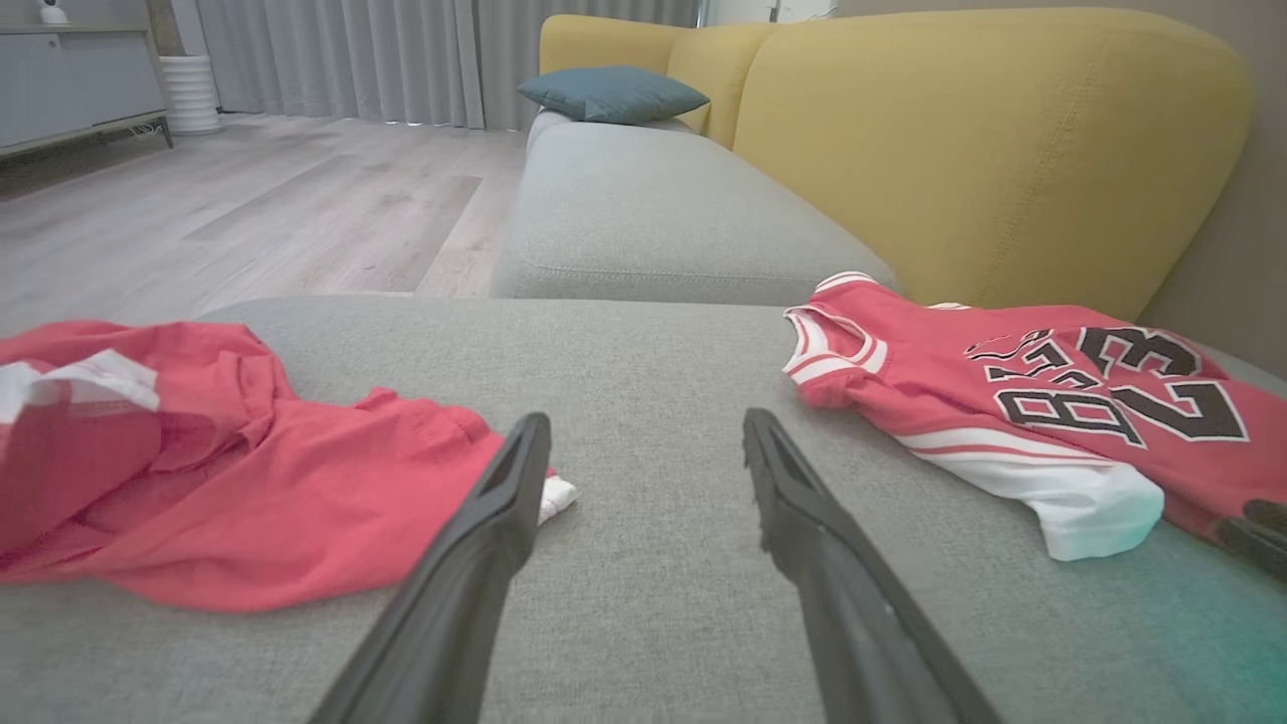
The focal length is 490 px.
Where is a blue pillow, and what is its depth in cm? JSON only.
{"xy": [618, 94], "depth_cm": 151.0}
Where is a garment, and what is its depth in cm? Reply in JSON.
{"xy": [1070, 405], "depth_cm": 26.0}
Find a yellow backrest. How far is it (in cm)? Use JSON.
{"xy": [1012, 139], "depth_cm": 56.3}
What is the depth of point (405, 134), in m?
2.909
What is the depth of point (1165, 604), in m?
0.211
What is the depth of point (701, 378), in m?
0.323
